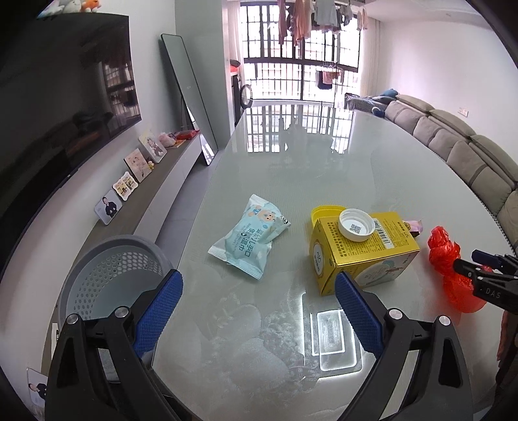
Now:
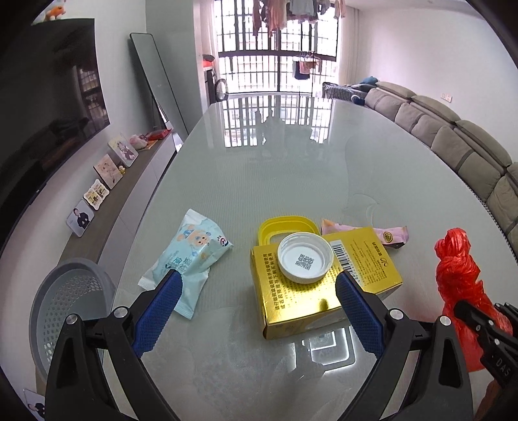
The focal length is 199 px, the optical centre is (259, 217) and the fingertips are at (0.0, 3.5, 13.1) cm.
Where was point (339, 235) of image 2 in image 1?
[375, 215]
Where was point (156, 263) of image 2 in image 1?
[230, 233]
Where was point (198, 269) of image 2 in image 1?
[265, 240]
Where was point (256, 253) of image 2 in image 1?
[322, 221]
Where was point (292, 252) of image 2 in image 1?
[346, 222]
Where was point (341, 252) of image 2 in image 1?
[377, 225]
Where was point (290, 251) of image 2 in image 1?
[345, 221]
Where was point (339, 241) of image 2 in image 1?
[375, 218]
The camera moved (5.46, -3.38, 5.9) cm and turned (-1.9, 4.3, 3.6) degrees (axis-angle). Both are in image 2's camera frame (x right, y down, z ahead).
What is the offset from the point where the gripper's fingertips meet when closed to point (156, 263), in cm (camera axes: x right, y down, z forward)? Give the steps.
In image 1: (230, 233)
Lens distortion: too large to triangulate
Depth by eye: about 18.6 cm
Right of the camera: about -10.8 cm
Down from the camera: about 4.9 cm
Offset = (right, down, depth) - fingertips = (-10.8, 4.9, 18.6) - (0.0, 3.5, 13.1) = (-10.8, 1.4, 5.5) cm
Would the fingertips close on that exact spot? no
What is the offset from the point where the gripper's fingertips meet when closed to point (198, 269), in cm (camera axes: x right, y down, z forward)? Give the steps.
In image 1: (265, 240)
Lens distortion: too large to triangulate
Depth by eye: about 19.3 cm
Right of the camera: about -6.2 cm
Down from the camera: about 5.4 cm
Offset = (right, down, depth) - fingertips = (-6.2, 5.4, 19.3) - (0.0, 3.5, 13.1) = (-6.2, 1.9, 6.2) cm
Would the fingertips close on that exact spot? no
